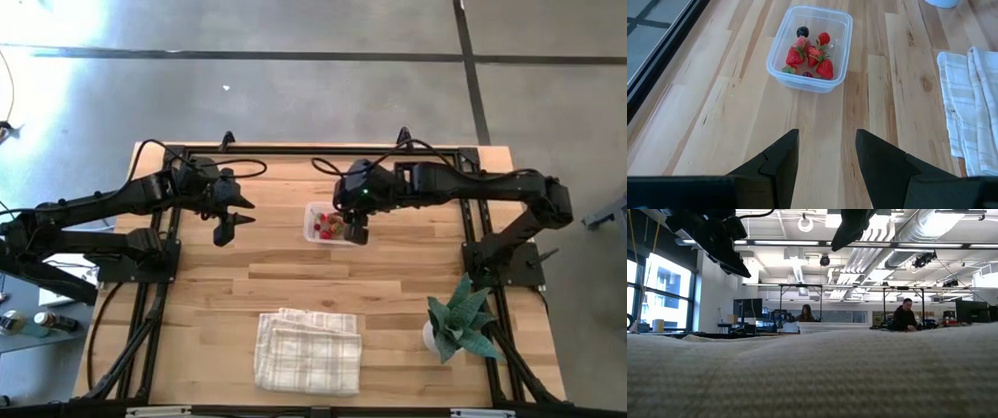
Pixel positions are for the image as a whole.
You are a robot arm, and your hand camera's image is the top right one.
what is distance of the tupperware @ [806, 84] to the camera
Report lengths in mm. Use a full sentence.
The depth of the tupperware @ [806, 84] is 295 millimeters.
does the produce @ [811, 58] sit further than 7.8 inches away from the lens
Yes.
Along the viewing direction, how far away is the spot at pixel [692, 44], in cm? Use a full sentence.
The spot at pixel [692, 44] has a depth from the camera of 34.9 centimeters.
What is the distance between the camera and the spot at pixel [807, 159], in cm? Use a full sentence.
The depth of the spot at pixel [807, 159] is 26.4 centimeters.
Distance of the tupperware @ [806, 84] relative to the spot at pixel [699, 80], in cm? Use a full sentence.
A straight line from the spot at pixel [699, 80] to the tupperware @ [806, 84] would be 18.3 centimeters long.
